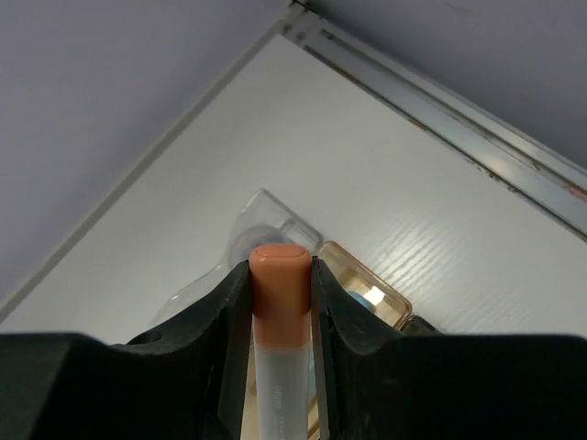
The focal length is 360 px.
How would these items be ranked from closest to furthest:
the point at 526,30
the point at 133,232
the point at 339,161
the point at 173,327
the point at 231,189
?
the point at 173,327 → the point at 526,30 → the point at 339,161 → the point at 231,189 → the point at 133,232

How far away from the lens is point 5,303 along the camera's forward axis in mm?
521

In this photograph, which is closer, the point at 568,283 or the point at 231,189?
the point at 568,283

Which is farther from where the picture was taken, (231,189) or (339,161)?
(231,189)

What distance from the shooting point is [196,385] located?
6.1 centimetres

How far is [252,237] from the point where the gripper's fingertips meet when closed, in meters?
0.181

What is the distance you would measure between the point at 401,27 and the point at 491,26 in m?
0.113

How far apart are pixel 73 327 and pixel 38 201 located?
0.165 meters

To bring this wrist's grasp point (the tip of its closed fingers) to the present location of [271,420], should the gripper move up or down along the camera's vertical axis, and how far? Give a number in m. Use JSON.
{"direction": "down", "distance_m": 0.073}

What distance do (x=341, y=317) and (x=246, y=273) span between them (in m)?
0.050

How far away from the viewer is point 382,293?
283 millimetres

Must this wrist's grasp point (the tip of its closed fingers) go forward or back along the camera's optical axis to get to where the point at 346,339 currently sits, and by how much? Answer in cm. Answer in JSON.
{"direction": "back", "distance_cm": 7.9}

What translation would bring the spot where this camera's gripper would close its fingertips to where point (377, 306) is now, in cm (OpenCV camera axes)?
(6.7, 4.4, 12.3)

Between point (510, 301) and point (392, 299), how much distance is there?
0.091 metres

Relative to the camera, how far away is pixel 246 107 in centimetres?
44.9

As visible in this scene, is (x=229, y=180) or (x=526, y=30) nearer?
(x=526, y=30)

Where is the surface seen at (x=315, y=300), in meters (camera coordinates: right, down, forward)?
(0.006, 0.023, 0.108)

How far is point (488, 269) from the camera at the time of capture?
28.8cm

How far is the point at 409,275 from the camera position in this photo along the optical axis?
310 millimetres

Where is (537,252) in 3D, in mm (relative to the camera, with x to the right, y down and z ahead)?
(188, 23, 278)

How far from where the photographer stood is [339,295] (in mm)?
104

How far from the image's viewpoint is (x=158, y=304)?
405 mm

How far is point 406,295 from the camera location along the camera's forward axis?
306mm

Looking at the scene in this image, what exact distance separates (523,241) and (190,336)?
0.957 feet

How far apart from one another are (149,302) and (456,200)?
339 millimetres

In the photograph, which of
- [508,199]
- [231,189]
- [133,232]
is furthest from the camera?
[133,232]

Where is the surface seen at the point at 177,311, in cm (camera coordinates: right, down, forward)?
(-12.8, 9.6, 39.2)
